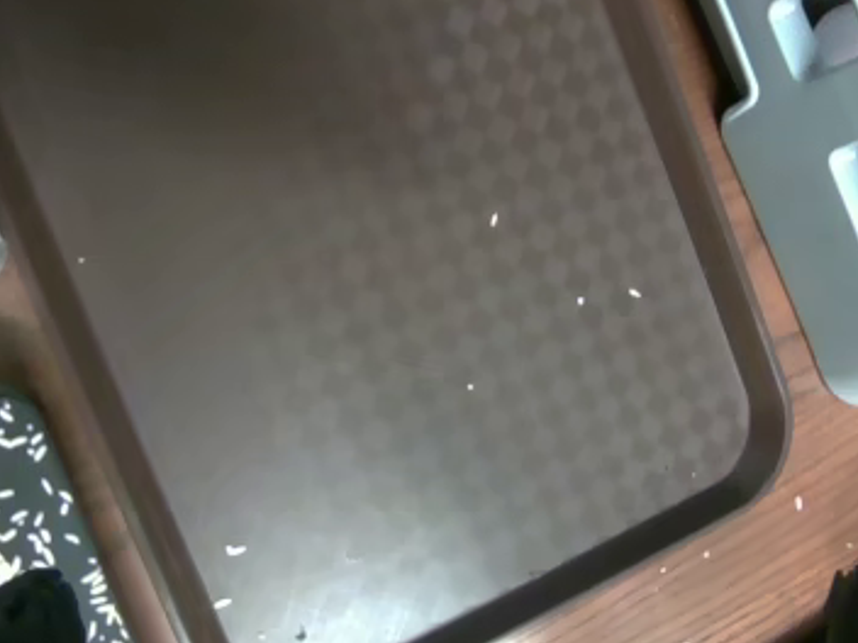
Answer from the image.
> Is the separation between the brown tray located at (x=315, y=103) and the tool tip below 10 cm? (yes/no)
No
